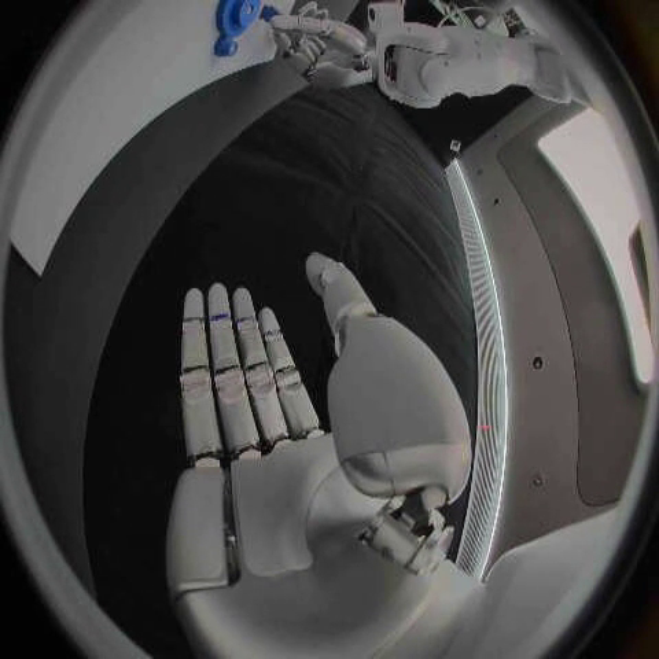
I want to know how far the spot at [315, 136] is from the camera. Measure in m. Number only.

0.771

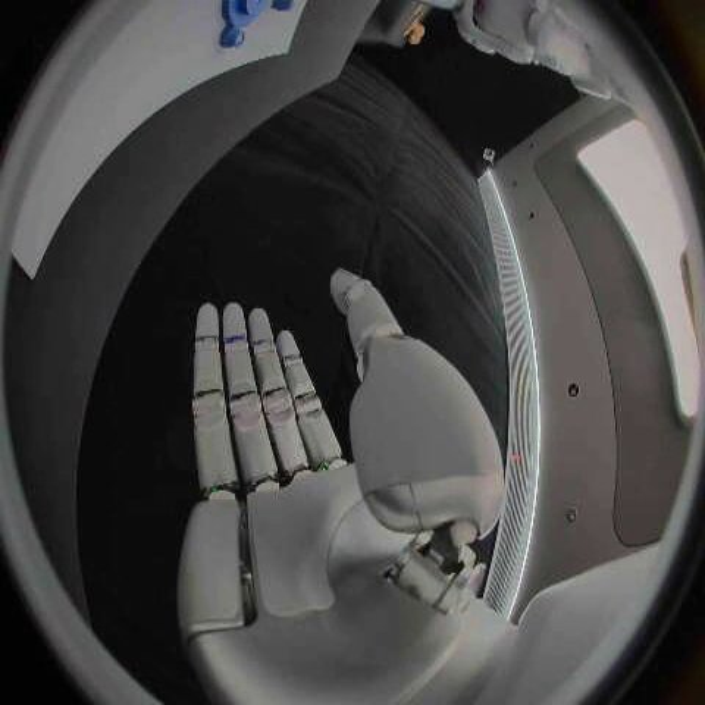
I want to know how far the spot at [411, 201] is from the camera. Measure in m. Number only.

0.938

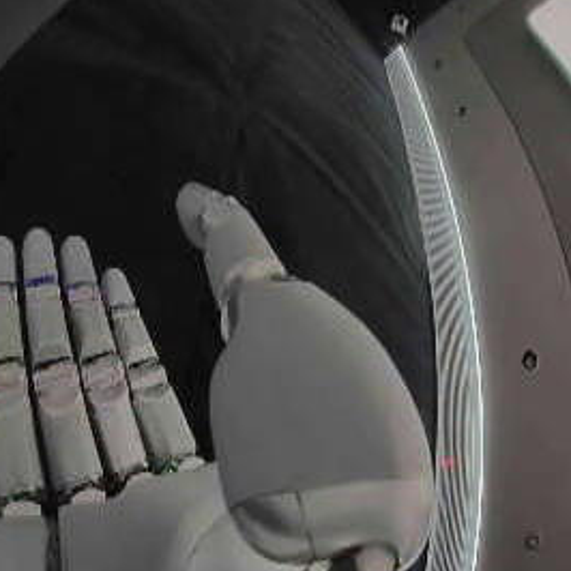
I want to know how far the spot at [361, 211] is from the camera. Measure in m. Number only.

1.220

